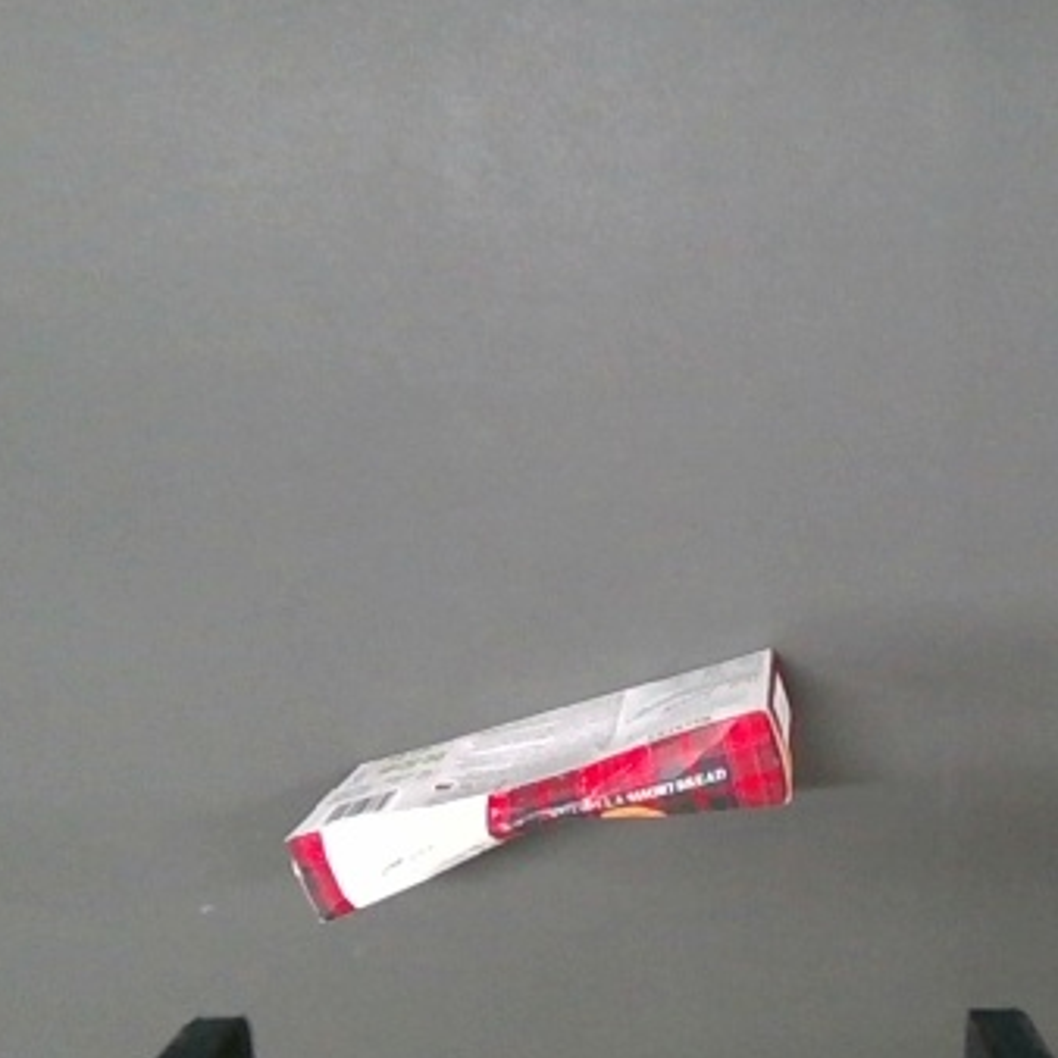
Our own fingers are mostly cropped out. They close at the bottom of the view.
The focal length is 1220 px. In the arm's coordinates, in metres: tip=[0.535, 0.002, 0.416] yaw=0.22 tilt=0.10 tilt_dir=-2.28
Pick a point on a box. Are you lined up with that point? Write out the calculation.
Box: at (693, 743)
Going straight down, the gripper lands at: (727, 551)
Gap right in the image ≈ -0.011 m
Gap up in the image ≈ -0.062 m
Image right, in the arm's axes = (cos(yaw), sin(yaw)) = (cos(0.22), sin(0.22)) = (0.976, 0.218)
Image up, in the arm's axes = (-sin(yaw), cos(yaw)) = (-0.218, 0.976)
Move = gap right · image right + gap up · image up = -0.011 · (0.976, 0.218) + (-0.062) · (-0.218, 0.976) = (0.003, -0.063) m
New position = tip + move = (0.535, 0.002) + (0.003, -0.063) = (0.538, -0.061) m
Length of the move = √(0.003² + (-0.063)²) = 0.063 m
Lined up (within 0.02 m)? 0.063 ≥ 0.02, so no
